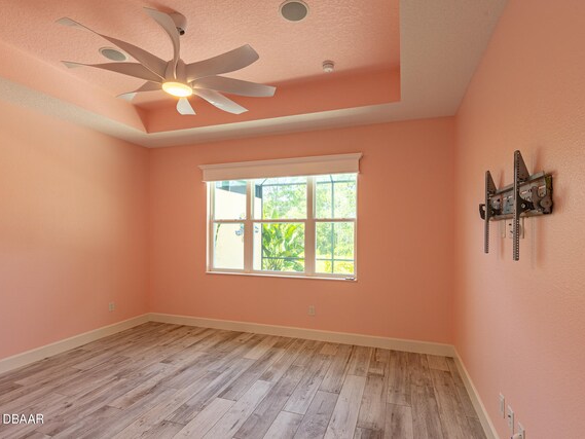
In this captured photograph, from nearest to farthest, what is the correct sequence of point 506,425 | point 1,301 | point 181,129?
point 506,425 < point 1,301 < point 181,129

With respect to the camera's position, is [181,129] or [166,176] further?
[166,176]

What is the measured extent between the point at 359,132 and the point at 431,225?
138cm

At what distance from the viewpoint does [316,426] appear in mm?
2144

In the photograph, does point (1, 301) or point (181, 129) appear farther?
point (181, 129)

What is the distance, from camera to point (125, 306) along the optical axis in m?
4.25

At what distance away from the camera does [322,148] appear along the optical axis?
149 inches

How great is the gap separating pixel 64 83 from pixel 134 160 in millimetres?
1526

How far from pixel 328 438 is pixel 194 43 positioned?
123 inches

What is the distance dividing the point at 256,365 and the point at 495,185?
2654 millimetres

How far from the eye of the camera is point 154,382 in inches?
107

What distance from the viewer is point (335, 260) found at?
3.85 m

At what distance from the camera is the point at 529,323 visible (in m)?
1.41

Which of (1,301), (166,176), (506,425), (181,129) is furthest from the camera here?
(166,176)

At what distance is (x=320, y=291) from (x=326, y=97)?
7.46 feet

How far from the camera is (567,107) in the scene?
1.10 meters

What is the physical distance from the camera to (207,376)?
9.37ft

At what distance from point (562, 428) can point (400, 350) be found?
2.45m

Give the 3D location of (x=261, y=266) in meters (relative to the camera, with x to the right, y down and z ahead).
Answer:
(-0.43, 0.66, 4.21)

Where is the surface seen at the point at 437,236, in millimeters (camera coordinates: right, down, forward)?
(1618, 196, 3387)

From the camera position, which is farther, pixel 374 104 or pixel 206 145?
pixel 206 145

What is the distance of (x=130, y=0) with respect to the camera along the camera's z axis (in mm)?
2026

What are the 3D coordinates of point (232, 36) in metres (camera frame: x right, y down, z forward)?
(-0.48, -1.46, 2.40)
